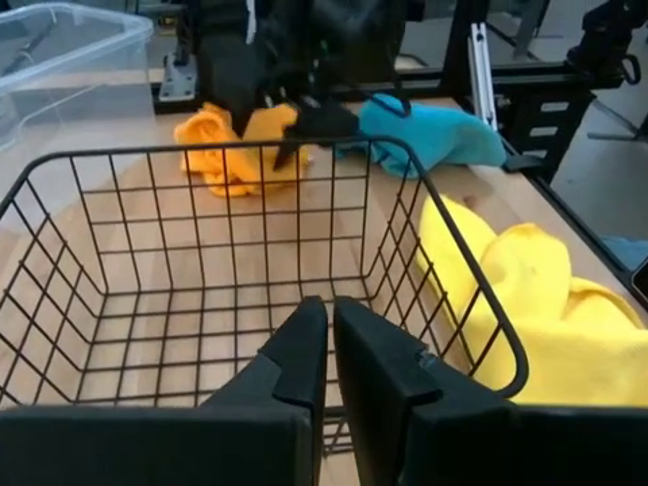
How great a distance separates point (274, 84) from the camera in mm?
408

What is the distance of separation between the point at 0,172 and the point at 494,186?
0.518 m

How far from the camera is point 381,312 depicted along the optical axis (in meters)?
0.374

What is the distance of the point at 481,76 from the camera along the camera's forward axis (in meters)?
0.629

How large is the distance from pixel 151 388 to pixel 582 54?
0.801m

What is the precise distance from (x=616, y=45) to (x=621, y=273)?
18.23 inches

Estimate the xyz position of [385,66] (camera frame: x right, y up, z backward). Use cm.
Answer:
(5.2, 15.2, -38.2)

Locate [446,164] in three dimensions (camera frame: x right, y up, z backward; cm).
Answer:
(14.9, 9.7, -55.3)

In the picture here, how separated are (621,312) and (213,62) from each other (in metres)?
0.419

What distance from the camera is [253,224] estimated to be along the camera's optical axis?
0.454 meters

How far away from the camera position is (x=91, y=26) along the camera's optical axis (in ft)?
1.662

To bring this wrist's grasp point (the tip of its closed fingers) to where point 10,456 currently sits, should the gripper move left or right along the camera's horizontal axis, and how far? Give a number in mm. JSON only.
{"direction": "left", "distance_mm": 27}

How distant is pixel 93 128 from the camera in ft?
1.515

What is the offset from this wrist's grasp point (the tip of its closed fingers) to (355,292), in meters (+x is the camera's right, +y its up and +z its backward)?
(0.026, -0.024, -0.281)

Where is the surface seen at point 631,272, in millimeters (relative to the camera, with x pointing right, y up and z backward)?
(282, -27, -422)

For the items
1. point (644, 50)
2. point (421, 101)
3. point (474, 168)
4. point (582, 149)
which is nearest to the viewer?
point (474, 168)

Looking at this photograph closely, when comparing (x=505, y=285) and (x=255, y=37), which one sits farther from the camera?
(x=255, y=37)

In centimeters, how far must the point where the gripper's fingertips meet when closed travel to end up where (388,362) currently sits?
3.9

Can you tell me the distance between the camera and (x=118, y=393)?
0.303m

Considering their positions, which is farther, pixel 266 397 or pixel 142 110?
pixel 142 110

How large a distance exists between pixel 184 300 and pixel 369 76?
9.94 inches

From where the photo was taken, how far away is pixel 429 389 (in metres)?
0.064

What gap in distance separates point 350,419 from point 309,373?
1.34 inches

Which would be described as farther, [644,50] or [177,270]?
[644,50]

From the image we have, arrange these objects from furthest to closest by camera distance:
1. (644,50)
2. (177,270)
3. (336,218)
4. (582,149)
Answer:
(644,50)
(582,149)
(336,218)
(177,270)

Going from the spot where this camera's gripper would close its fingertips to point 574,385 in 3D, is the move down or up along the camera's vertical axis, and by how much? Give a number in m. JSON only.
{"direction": "down", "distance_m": 0.067}

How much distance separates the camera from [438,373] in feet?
0.224
